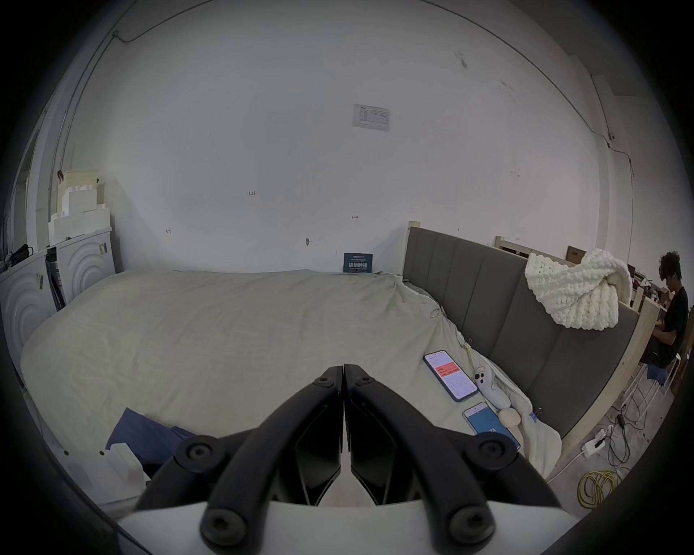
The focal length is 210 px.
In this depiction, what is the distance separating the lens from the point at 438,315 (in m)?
0.686

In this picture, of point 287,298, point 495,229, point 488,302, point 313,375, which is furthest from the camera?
point 495,229

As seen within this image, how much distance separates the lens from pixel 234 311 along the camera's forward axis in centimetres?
67.3

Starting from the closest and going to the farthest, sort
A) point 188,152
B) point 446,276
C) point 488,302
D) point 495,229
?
point 488,302
point 446,276
point 188,152
point 495,229

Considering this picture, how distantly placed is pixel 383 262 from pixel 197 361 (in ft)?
3.680

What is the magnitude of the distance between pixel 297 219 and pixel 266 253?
278mm

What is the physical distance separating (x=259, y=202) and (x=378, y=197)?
27.59 inches

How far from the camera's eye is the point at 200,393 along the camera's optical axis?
33.0 centimetres

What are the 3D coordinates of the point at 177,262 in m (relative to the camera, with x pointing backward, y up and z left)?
(-1.086, 0.104, 1.157)

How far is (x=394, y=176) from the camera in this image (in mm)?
1124

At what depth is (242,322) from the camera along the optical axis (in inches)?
24.16

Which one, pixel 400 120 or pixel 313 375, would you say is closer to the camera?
pixel 313 375

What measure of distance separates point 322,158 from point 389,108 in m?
0.544

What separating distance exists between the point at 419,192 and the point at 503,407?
1202 mm

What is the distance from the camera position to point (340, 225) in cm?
118.2

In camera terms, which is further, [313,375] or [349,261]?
[349,261]

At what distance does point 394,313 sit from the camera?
28.78 inches

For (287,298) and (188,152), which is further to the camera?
(188,152)

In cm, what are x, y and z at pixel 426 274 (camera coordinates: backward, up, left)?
(-89.8, 1.9, -36.4)

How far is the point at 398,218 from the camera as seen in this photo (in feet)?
3.972

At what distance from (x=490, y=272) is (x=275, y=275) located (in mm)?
1009

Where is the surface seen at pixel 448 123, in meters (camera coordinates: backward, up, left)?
(-1.024, 1.058, -0.691)

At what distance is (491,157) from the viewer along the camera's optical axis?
112.8 centimetres
